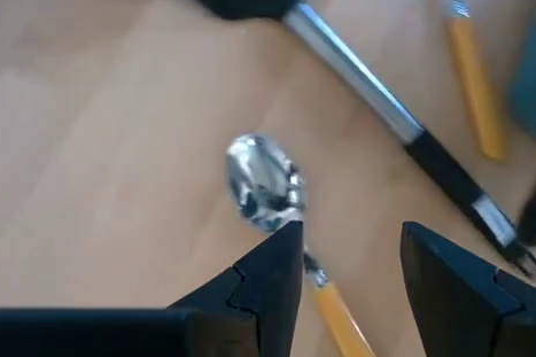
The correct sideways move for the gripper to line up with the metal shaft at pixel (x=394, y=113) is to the right.
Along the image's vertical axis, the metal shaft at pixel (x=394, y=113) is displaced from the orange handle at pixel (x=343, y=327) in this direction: up.
